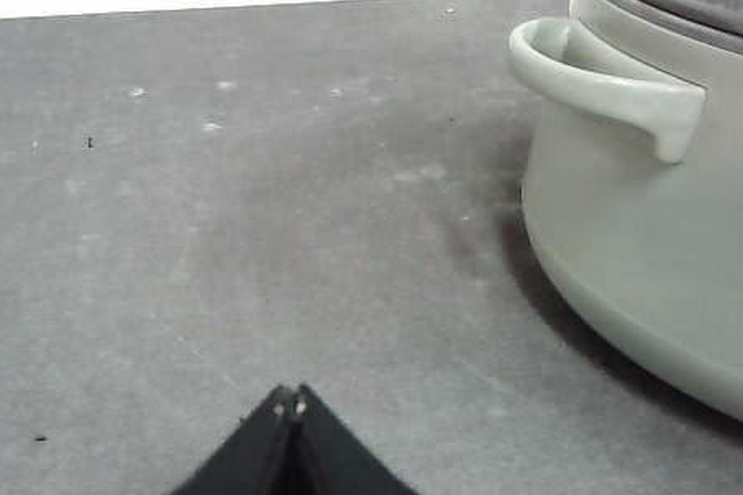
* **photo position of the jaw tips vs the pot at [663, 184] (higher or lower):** Lower
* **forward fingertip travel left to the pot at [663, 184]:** 11.5 cm
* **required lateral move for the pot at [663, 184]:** Right
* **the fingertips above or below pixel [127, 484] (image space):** Above
